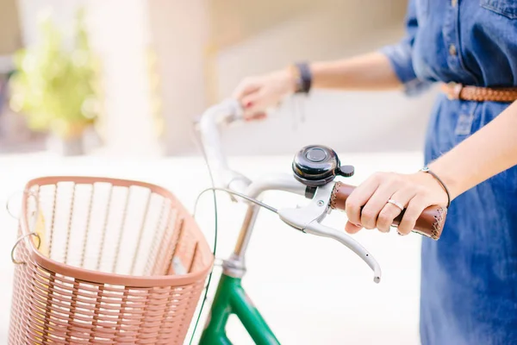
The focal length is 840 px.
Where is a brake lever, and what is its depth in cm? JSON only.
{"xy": [315, 228], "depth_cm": 88.3}
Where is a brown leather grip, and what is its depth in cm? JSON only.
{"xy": [422, 222], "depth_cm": 85.5}
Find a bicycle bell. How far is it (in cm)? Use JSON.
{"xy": [319, 166], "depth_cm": 89.8}
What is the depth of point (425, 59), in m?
1.16
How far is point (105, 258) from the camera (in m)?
1.26
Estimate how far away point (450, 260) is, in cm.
118.2
